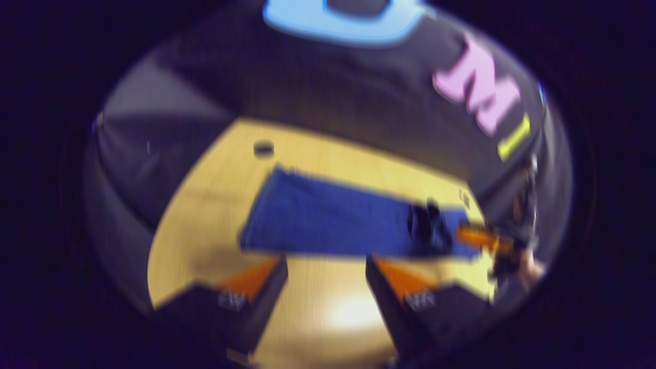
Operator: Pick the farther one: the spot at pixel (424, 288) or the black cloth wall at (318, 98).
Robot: black cloth wall at (318, 98)
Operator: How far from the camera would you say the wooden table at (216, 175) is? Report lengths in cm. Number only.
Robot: 28.4
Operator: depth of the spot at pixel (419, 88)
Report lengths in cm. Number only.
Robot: 26.5
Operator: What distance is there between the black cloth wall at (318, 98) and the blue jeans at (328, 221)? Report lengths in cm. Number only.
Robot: 30.7
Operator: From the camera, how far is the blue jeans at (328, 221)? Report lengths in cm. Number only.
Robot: 29.1
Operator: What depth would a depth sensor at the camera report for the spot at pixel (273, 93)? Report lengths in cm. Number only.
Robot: 31.4
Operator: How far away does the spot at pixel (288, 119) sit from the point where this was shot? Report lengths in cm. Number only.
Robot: 39.4
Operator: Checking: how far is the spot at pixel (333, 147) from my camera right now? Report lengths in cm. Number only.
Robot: 43.8
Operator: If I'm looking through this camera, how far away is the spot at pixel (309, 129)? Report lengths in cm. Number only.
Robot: 42.3
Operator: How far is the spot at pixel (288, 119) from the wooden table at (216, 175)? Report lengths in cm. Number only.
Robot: 24.3
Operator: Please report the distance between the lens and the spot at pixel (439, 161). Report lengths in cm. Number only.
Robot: 47.9
